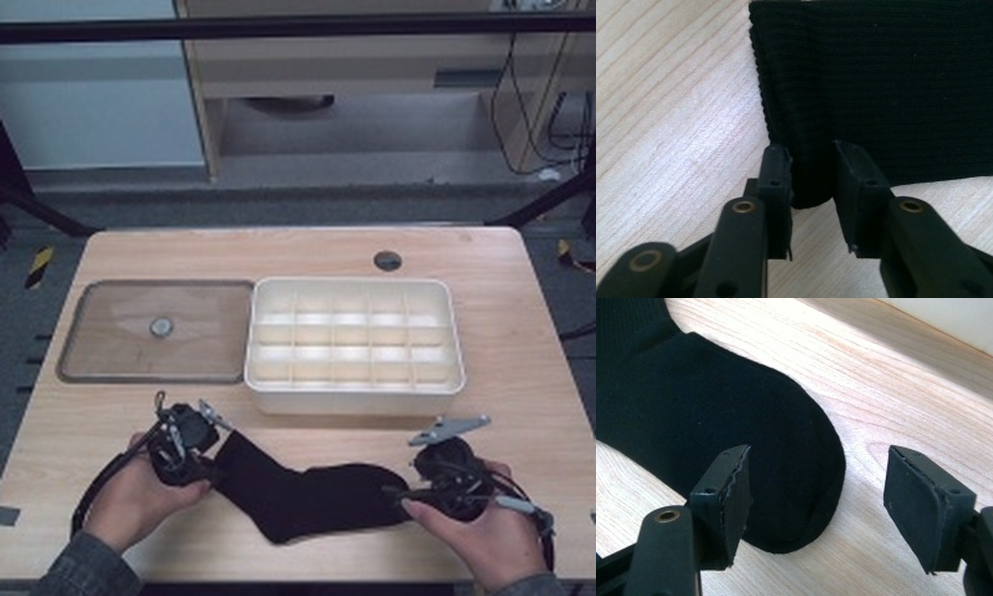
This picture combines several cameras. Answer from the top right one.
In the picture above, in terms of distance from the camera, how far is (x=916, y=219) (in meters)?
0.064

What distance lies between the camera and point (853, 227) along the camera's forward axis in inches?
3.07

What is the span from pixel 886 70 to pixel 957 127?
0.110 feet

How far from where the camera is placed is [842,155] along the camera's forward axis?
87mm

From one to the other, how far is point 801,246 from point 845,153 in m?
0.051

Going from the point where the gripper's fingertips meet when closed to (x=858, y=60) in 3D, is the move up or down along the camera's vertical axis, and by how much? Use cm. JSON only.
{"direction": "up", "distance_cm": 4.0}

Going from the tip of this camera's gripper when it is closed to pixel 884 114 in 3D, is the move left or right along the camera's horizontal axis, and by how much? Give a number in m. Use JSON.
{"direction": "right", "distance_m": 0.027}

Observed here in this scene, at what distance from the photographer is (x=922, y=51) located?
0.100 meters

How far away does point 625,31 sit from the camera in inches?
4.39

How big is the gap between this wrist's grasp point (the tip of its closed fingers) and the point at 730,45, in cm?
6.2

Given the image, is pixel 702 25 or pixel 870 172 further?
pixel 702 25

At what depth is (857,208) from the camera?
75mm

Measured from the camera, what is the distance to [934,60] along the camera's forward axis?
0.100m

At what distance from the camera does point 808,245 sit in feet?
0.378

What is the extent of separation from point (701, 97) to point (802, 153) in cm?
5.3

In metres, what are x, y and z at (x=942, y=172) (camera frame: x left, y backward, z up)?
(-0.054, -0.101, -0.008)

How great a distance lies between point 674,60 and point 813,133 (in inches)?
2.71

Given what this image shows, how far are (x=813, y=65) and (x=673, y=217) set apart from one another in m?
0.084

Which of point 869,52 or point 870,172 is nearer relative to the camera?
point 870,172

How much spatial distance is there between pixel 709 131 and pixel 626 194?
44mm

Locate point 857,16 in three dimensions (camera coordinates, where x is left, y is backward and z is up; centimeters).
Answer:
(-2.3, -9.8, 4.8)

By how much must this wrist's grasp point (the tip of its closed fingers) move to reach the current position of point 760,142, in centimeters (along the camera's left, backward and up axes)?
(2.0, -0.1, 1.0)

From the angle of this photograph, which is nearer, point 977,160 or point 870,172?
point 870,172

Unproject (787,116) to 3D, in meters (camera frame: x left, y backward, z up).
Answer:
(0.002, -0.093, 0.011)

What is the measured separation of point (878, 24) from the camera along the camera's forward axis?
0.323 feet
